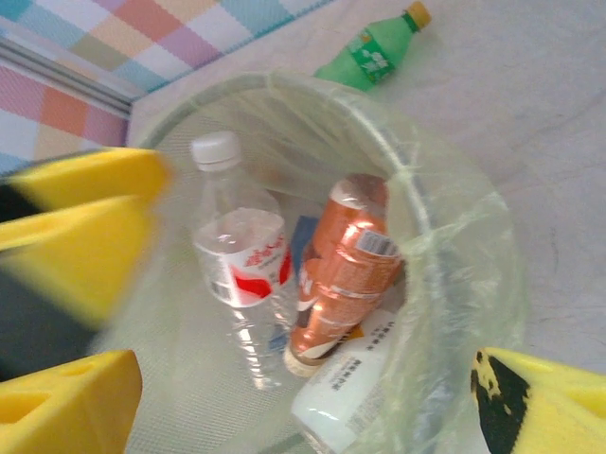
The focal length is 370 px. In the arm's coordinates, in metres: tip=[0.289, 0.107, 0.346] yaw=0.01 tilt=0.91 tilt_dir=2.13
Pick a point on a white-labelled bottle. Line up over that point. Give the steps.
White-labelled bottle: at (350, 401)
Where the gripper would land: (387, 357)
Gap right in the image: about -0.062 m
Gap up in the image: about -0.031 m
Image right, in the arm's axes = (cos(yaw), sin(yaw)) = (cos(0.01), sin(0.01)) = (1.000, 0.010)
Image up, in the arm's axes = (-sin(yaw), cos(yaw)) = (-0.010, 1.000)
Move = gap right * image right + gap up * image up = -0.062 * (1.000, 0.010) + (-0.031) * (-0.010, 1.000) = (-0.062, -0.032) m
Goal = tip + move = (0.289, 0.107) + (-0.062, -0.032) = (0.227, 0.075) m
Distance to move = sqrt((-0.062)^2 + (-0.032)^2) = 0.070 m
Lined up to begin with (within 0.02 m)? 0.070 >= 0.02, so no
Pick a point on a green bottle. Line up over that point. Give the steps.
Green bottle: at (369, 58)
Where the gripper would land: (387, 357)
Gap right in the image: about -0.081 m
Gap up in the image: about 0.325 m
Image right, in the arm's axes = (cos(yaw), sin(yaw)) = (cos(0.01), sin(0.01)) = (1.000, 0.010)
Image up, in the arm's axes = (-sin(yaw), cos(yaw)) = (-0.010, 1.000)
Move = gap right * image right + gap up * image up = -0.081 * (1.000, 0.010) + 0.325 * (-0.010, 1.000) = (-0.084, 0.324) m
Goal = tip + move = (0.289, 0.107) + (-0.084, 0.324) = (0.205, 0.431) m
Distance to move = sqrt((-0.084)^2 + 0.324^2) = 0.335 m
Lined up to begin with (within 0.02 m)? 0.335 >= 0.02, so no
